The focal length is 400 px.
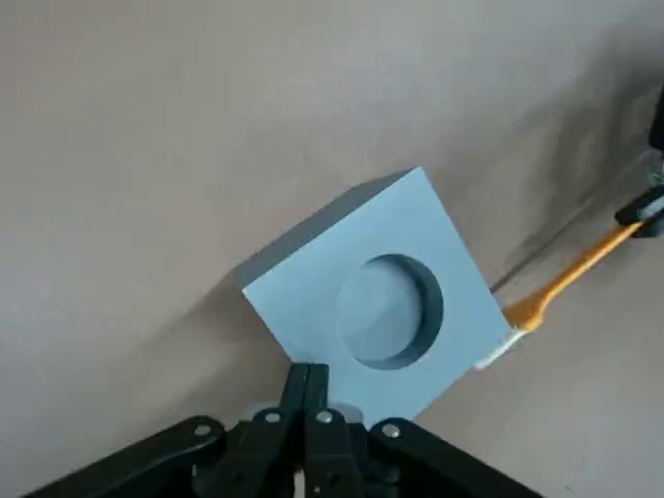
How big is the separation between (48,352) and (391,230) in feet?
0.610

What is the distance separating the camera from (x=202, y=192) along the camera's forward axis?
0.223m

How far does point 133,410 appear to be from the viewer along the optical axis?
0.720ft

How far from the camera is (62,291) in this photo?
8.13 inches

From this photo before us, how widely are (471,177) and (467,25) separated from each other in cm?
9.9

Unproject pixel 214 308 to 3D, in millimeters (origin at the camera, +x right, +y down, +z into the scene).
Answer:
(-68, 31, 228)

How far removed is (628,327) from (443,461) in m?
0.309

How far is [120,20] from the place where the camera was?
20.7 cm

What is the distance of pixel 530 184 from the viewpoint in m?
0.283

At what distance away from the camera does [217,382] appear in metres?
0.231

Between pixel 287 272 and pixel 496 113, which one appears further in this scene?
pixel 496 113

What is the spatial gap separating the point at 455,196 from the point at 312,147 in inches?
3.97

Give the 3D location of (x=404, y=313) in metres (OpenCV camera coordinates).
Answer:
(0.033, 0.028, 0.188)

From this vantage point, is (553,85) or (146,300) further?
(553,85)

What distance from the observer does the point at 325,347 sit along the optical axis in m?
0.164

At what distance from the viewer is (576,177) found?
29.4 centimetres

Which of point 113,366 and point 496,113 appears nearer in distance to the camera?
point 113,366
